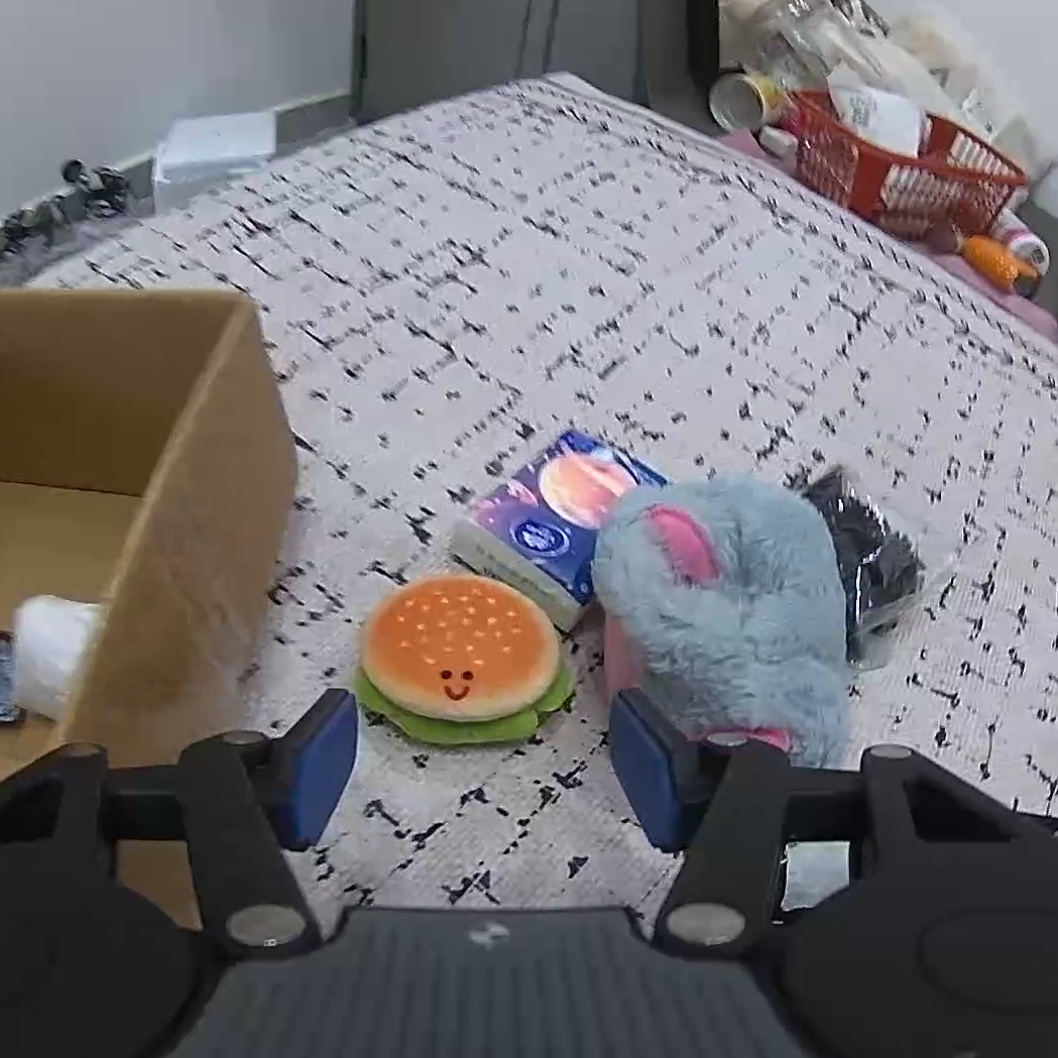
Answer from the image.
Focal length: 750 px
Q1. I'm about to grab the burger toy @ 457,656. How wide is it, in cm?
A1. Close to 5.7 cm.

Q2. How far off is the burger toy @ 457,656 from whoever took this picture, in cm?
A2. About 20.8 cm from the camera.

